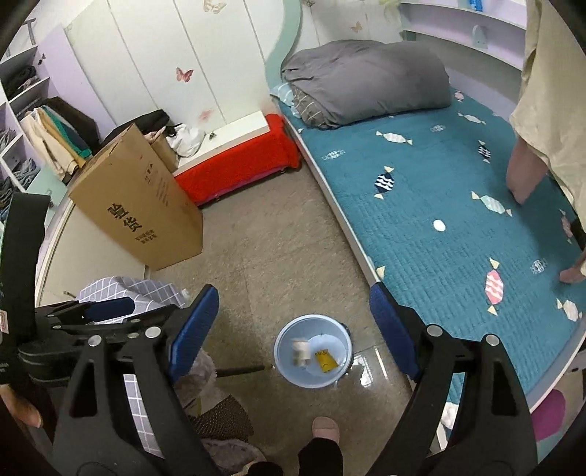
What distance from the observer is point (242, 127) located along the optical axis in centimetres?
135.5

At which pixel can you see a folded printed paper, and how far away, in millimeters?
(300, 352), 806 millimeters

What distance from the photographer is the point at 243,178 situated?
144.2cm

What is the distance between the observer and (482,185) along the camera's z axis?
60.1 cm

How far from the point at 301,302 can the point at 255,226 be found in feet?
1.851

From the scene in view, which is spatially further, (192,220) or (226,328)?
(192,220)

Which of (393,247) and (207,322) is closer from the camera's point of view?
(207,322)

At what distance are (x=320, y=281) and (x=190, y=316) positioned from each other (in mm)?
993

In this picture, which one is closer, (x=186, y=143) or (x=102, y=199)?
(x=102, y=199)

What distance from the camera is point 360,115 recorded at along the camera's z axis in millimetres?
936

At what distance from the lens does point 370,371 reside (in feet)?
2.398

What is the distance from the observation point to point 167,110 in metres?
1.246

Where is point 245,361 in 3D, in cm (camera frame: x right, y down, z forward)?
(-21.9, 62.1, 87.8)

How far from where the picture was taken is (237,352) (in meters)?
0.916

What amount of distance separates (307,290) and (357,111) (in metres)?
0.864

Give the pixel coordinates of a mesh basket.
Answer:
(223, 417)

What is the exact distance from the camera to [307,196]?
1377 mm

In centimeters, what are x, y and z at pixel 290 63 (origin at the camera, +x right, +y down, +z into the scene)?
(-1.9, -99.8, 113.5)

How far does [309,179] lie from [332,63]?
2.484ft

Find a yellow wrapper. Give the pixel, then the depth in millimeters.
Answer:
[325,360], 783 millimeters
